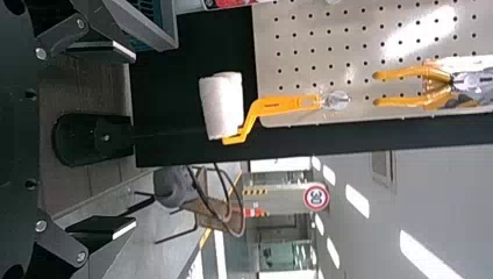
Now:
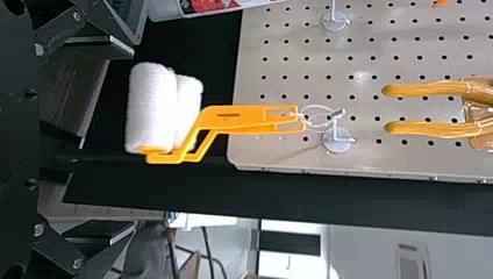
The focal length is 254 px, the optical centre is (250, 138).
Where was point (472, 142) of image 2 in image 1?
[425, 108]
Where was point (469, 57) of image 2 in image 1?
[436, 21]
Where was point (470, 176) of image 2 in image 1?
[424, 115]
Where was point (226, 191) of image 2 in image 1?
[259, 143]
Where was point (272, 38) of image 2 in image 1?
[281, 15]
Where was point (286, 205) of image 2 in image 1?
[303, 146]
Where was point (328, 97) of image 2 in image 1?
[330, 66]
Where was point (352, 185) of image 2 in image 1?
[348, 127]
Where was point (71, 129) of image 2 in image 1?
[122, 112]
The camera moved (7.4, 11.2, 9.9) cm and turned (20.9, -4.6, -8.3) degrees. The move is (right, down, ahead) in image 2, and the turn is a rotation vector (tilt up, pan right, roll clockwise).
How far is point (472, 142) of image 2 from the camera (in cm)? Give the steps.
In image 1: (425, 108)
Lens distortion: small
Without the rotation = (425, 108) rotated by (-20.9, 4.6, 8.3) degrees = (462, 234)
Disparity in y = 234 - 142 = 92 px
Pixels from centre = 234 - 138 = 96 px
Depth = (focal length * move down - pixels from centre * move ahead) / disparity = (254 * 11.2 - 96 * 9.9) / 92 = (2844.8 - 950.4) / 92 = 1894.4 / 92 = 20.6 cm
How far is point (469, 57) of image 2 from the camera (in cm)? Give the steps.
In image 1: (436, 21)
Lens distortion: small
Without the rotation = (436, 21) rotated by (-20.9, 4.6, 8.3) degrees = (462, 145)
Disparity in y = 145 - 57 = 88 px
Pixels from centre = 145 - 138 = 7 px
Depth = (focal length * move down - pixels from centre * move ahead) / disparity = (254 * 11.2 - 7 * 9.9) / 88 = (2844.8 - 69.3) / 88 = 2775.5 / 88 = 31.5 cm
